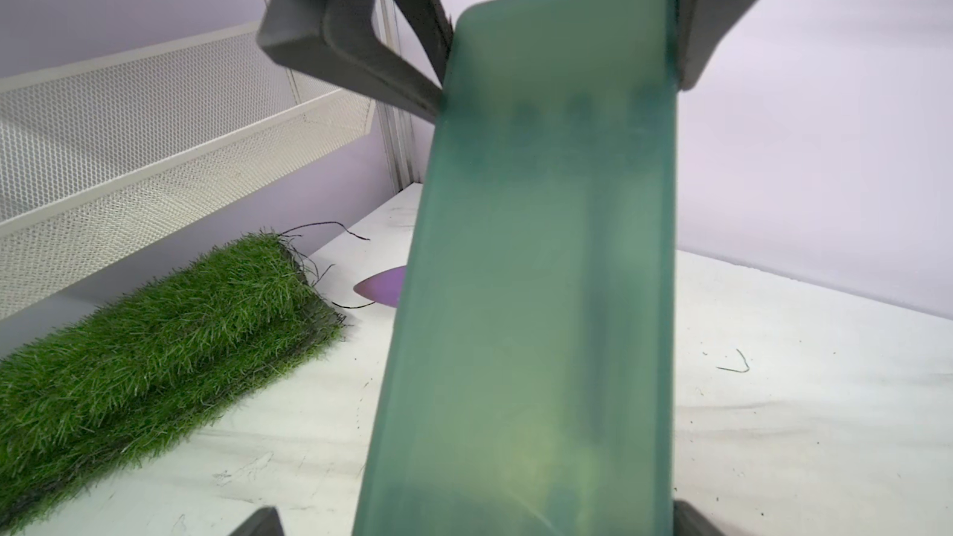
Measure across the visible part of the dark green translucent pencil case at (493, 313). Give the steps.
Physical span ≈ 6.7 cm
Edges: (396, 312), (673, 315)
Span in pixels = sqrt((673 - 396)^2 + (315 - 312)^2) = 277 px
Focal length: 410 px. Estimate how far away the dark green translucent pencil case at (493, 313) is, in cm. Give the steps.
Distance from the camera = focal length * physical span / span in pixels = 410 * 6.7 / 277 = 9.9 cm
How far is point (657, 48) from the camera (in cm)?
10.7
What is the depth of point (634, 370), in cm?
8.6
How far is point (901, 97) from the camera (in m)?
0.321
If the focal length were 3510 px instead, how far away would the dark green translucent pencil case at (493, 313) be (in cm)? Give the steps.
Distance from the camera = focal length * physical span / span in pixels = 3510 * 6.7 / 277 = 84.9 cm
